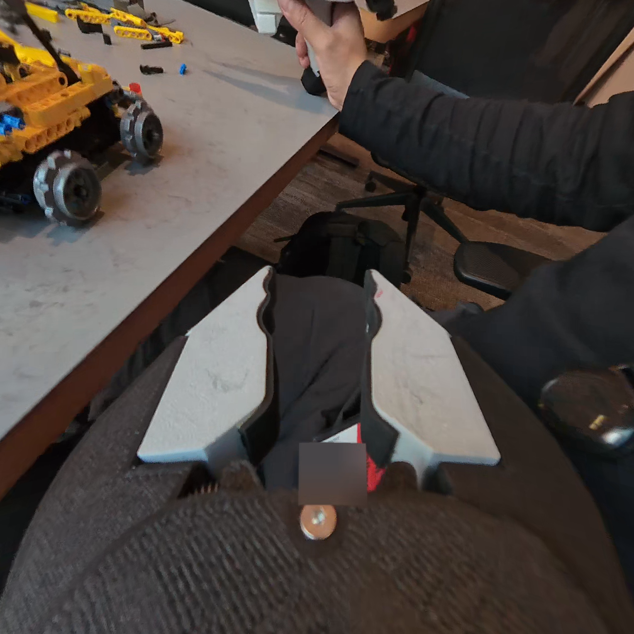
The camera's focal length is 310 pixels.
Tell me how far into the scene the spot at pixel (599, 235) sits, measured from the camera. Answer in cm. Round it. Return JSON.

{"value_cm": 196}

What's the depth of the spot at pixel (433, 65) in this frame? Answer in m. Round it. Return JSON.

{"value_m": 0.85}

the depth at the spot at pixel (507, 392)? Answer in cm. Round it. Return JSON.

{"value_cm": 8}

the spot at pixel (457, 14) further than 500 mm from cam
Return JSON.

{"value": true}

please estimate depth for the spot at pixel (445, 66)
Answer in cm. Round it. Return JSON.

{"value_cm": 84}

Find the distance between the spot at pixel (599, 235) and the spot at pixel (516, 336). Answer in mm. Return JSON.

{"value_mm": 2483}

